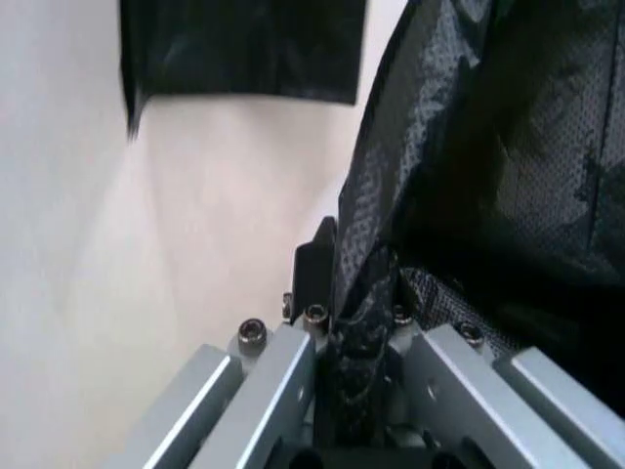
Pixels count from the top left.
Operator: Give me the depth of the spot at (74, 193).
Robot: The depth of the spot at (74, 193) is 0.30 m.
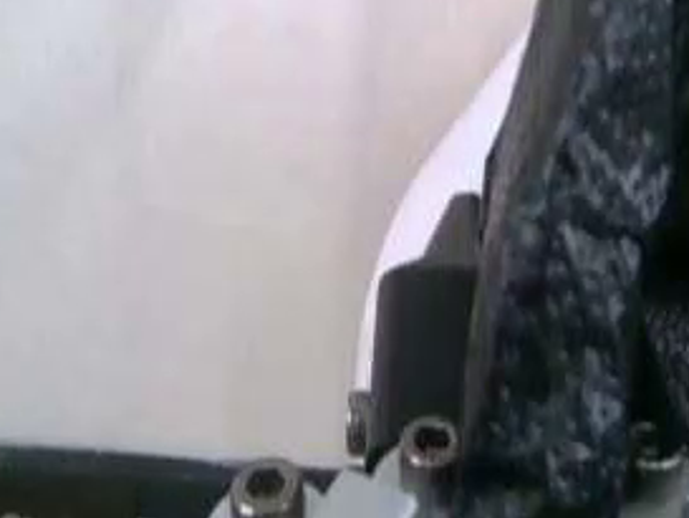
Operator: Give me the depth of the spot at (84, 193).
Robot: The depth of the spot at (84, 193) is 0.41 m.
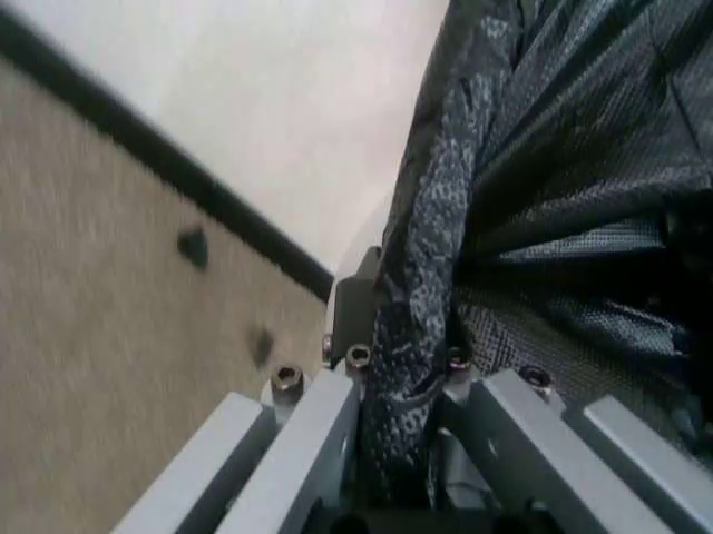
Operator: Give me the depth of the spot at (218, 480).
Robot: The depth of the spot at (218, 480) is 0.07 m.
